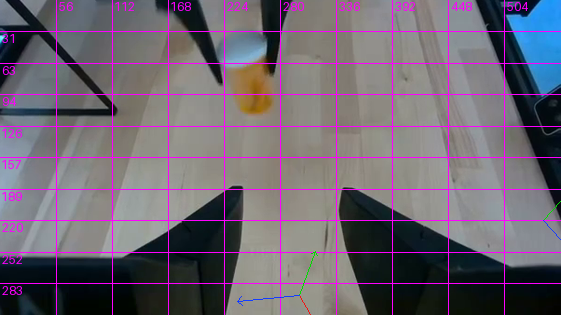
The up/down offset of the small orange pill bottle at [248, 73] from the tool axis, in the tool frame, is 3 cm up.
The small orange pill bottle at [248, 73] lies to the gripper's left.
